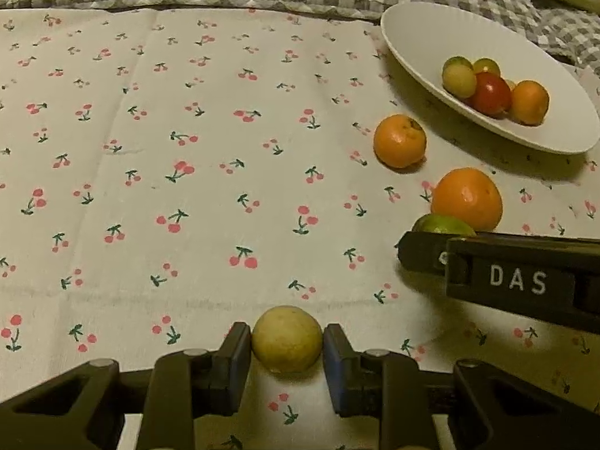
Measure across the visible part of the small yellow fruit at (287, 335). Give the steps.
Actual size ≈ 2.5 cm
Opposite edges: (287, 305), (287, 373)
Size in pixels = 373 - 305 = 68 px
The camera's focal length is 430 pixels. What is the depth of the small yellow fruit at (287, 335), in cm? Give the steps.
Depth = focal length · actual size / size in pixels = 430 · 2.5 / 68 = 15.8 cm
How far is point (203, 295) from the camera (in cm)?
19.7
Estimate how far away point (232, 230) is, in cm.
22.1
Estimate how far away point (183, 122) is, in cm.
26.5
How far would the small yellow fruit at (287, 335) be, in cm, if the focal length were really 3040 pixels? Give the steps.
Depth = focal length · actual size / size in pixels = 3040 · 2.5 / 68 = 111.8 cm
